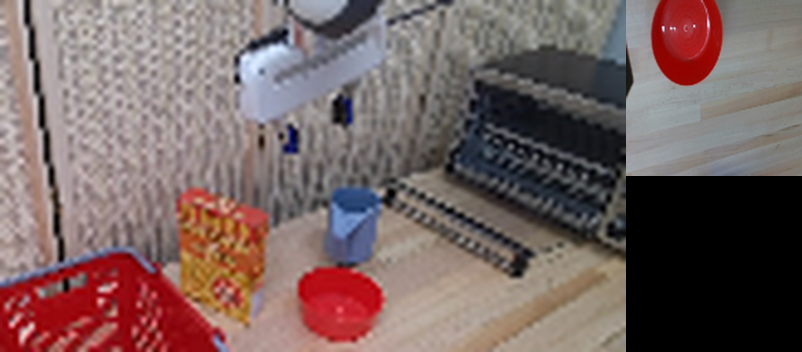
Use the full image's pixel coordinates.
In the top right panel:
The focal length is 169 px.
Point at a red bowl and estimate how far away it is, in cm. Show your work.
Position in the image: (687, 41)
Edges: (652, 42), (721, 42)
Apparent size = 721 - 652 = 69 px
Real size: about 11.9 cm
Distance = focal length * real size / apparent size = 169 * 11.9 / 69 = 29.1 cm
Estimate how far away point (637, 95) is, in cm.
33.7
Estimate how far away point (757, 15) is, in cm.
33.9
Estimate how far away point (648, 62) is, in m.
0.319
